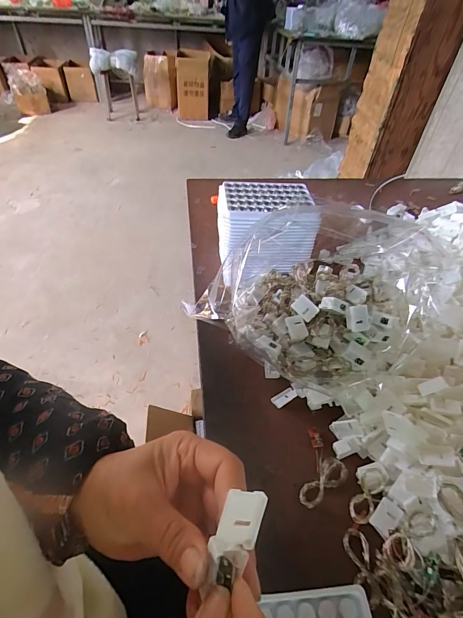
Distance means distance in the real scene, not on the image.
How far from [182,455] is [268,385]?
194mm

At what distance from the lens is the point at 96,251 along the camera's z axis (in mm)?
1699

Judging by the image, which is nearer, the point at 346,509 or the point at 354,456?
the point at 346,509

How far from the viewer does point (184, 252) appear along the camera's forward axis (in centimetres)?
172.2

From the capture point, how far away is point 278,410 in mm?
368

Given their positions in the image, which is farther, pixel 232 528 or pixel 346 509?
pixel 346 509

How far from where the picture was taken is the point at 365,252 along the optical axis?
563 mm

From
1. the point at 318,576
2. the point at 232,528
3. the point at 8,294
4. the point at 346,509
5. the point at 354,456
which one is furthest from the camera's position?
the point at 8,294

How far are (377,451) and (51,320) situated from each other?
1417mm

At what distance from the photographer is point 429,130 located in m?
1.199

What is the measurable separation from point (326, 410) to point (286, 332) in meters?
0.096

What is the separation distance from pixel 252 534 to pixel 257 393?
0.225 meters

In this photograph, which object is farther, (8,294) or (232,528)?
(8,294)

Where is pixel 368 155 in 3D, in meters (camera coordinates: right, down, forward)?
(0.544, -0.609, 1.308)

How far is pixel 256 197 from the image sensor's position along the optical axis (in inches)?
18.03

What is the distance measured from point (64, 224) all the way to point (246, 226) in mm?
1636

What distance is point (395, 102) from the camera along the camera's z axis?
45.26 inches

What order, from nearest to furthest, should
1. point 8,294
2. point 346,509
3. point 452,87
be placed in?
1. point 346,509
2. point 452,87
3. point 8,294

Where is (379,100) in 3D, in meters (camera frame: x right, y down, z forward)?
(0.552, -0.777, 1.224)

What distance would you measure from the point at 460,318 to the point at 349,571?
0.897 ft

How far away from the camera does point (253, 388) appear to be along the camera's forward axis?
15.36 inches

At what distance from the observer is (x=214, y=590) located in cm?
14.9

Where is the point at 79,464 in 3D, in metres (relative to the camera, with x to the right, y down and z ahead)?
(-0.100, 0.102, 0.216)
